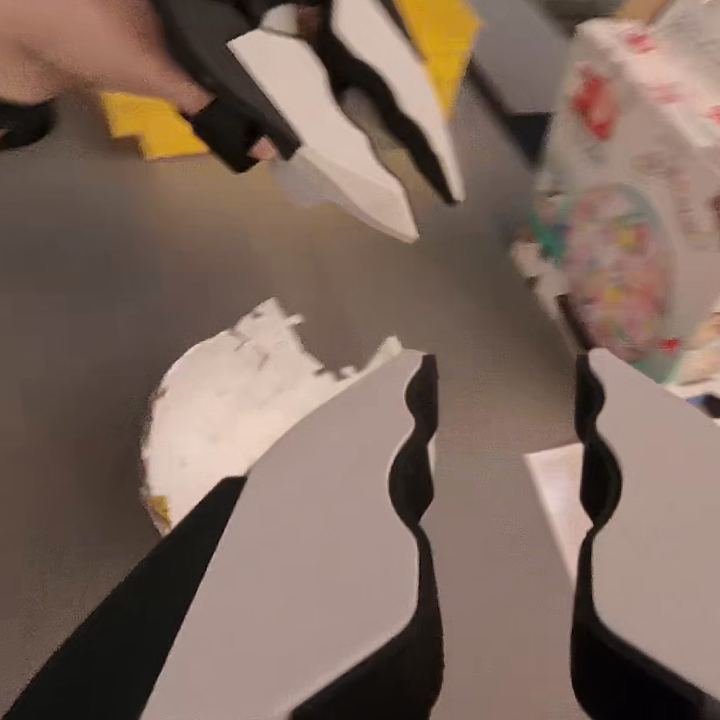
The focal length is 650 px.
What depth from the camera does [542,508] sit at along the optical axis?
389mm

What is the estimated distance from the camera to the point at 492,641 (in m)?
0.339

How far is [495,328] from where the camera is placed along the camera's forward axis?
0.486m

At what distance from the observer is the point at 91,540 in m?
0.374

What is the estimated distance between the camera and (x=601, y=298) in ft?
1.399

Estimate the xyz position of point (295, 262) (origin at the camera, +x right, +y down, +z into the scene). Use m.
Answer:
(-0.038, -0.070, 0.516)

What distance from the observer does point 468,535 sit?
377 mm

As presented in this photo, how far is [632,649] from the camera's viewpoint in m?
0.063

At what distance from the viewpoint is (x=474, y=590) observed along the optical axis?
1.169 ft

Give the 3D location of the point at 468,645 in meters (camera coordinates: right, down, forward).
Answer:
(0.062, 0.154, 0.337)

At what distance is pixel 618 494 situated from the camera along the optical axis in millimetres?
83

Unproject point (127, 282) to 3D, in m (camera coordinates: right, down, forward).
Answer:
(-0.143, -0.049, 0.491)
